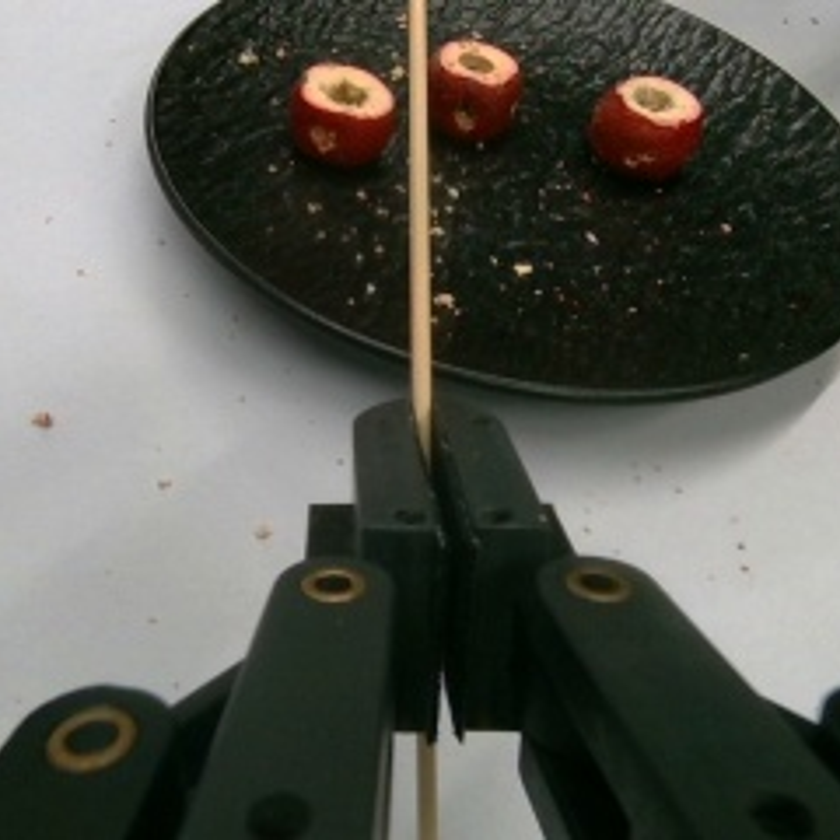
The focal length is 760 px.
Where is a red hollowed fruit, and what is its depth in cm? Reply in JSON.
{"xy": [645, 131], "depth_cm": 21.5}
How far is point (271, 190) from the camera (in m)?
0.202
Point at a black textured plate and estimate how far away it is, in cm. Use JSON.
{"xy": [628, 292], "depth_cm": 19.5}
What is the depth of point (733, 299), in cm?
19.1
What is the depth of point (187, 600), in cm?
14.7
